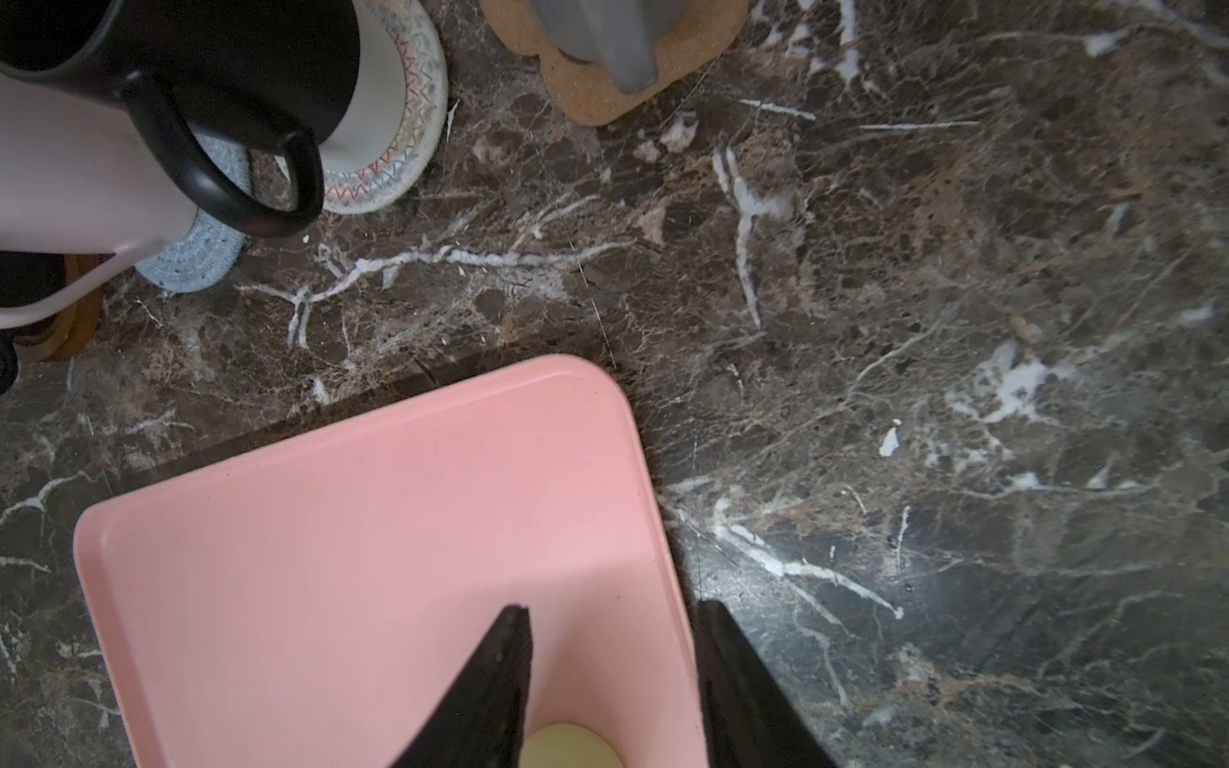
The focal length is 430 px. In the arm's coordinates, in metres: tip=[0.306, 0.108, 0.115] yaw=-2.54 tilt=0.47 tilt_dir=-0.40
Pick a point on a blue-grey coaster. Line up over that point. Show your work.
Blue-grey coaster: pixel (189, 265)
Where the gripper would land: (670, 481)
Gap right in the image ≈ -0.273 m
Gap up in the image ≈ 0.101 m
Image right, in the arm's axes = (cos(yaw), sin(yaw)) = (cos(-2.54), sin(-2.54)) = (-0.824, -0.566)
Image up, in the arm's axes = (-sin(yaw), cos(yaw)) = (0.566, -0.824)
Move = gap right × image right + gap up × image up = -0.273 × (-0.824, -0.566) + 0.101 × (0.566, -0.824) = (0.282, 0.071) m
Goal = tip + move = (0.306, 0.108) + (0.282, 0.071) = (0.588, 0.179) m
Length of the move = √(0.282² + 0.071²) = 0.291 m
Lined up before moving (within 0.02 m)? 0.291 ≥ 0.02, so no
